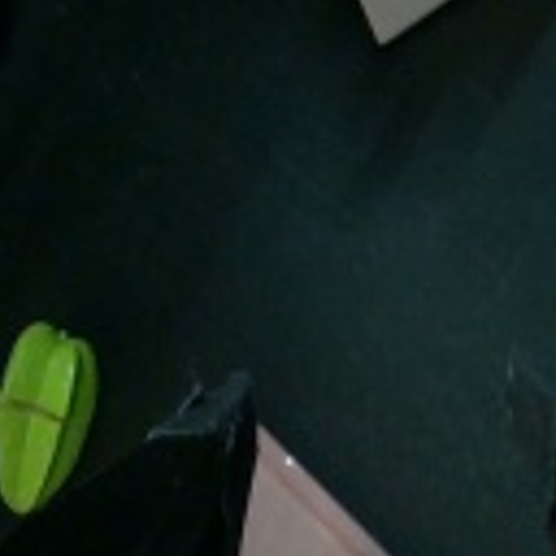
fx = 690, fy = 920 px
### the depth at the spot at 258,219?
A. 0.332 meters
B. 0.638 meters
A

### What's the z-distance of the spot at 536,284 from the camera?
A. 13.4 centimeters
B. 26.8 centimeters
B

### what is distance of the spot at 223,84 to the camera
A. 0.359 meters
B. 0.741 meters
A

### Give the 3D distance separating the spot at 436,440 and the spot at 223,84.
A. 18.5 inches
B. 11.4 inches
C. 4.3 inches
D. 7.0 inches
D

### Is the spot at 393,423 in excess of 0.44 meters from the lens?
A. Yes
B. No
B

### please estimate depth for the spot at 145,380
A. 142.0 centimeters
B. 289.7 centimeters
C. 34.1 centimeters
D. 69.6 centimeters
C

